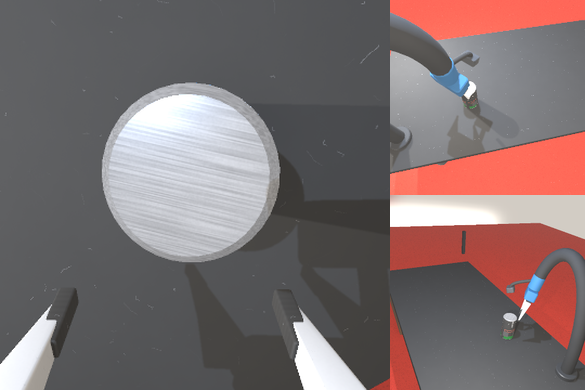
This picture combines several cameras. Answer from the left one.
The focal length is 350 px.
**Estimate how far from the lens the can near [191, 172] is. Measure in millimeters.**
Depth: 128 millimeters.

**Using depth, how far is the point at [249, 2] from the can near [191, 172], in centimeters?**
15.1 centimeters or so.

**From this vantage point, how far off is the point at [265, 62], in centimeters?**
Looks like 23.5 centimeters.

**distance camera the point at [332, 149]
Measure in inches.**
I'd say 9.5 inches.

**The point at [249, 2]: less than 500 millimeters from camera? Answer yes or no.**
Yes.

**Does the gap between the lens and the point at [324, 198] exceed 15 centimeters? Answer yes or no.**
Yes.

